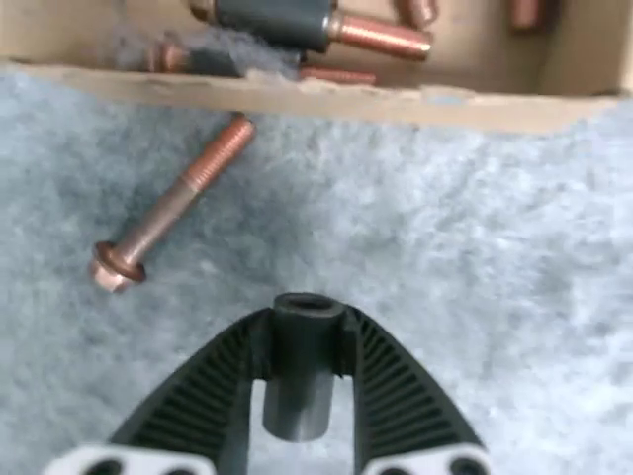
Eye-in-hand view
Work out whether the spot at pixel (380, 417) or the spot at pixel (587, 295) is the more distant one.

the spot at pixel (587, 295)

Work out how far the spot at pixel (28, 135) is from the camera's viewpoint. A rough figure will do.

around 17 centimeters

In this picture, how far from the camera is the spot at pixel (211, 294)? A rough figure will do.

around 16 centimeters

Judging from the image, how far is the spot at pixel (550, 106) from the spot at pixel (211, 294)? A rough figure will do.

around 12 centimeters

